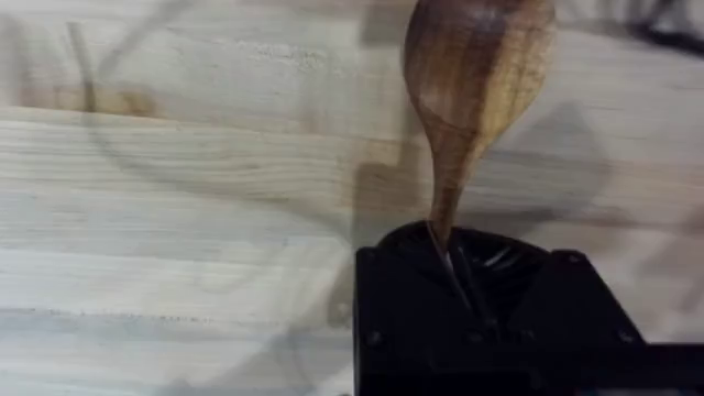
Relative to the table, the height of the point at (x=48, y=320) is 0.0 inches.
